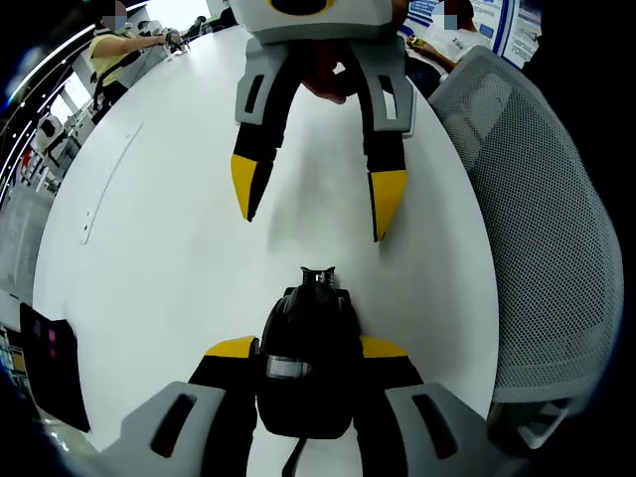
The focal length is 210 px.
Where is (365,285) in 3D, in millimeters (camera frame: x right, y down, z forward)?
(43, 36, 169)

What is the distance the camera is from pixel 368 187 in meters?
0.20

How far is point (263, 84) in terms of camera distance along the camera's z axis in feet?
0.34

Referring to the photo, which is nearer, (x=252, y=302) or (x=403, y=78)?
(x=403, y=78)

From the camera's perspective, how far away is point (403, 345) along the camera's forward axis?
0.490 ft

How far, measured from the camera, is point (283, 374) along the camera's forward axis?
0.232ft

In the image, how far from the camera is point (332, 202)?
0.641ft

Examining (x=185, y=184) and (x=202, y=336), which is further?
(x=185, y=184)

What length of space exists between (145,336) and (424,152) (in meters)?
0.38

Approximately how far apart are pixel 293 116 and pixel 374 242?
0.20 m

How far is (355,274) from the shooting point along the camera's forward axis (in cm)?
17.2

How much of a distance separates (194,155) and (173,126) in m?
0.14

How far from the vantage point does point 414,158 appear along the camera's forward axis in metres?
0.21

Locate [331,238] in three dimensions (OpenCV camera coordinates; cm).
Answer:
(1.6, -0.3, 18.4)

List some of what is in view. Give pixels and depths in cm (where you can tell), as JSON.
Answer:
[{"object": "mesh chair", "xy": [537, 220]}, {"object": "tape measure", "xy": [303, 378], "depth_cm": 7.0}]

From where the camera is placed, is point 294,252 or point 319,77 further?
point 294,252

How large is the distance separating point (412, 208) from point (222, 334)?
0.21 meters

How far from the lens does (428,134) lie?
0.22m
